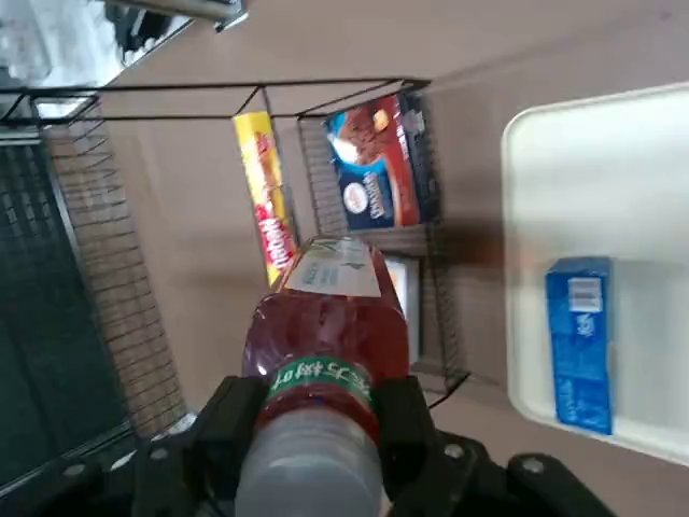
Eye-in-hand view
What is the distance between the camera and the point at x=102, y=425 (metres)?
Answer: 1.69 metres
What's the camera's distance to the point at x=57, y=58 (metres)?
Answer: 1.22 metres
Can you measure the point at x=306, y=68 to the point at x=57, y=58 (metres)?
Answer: 1.03 metres
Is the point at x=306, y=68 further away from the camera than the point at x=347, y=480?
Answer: yes
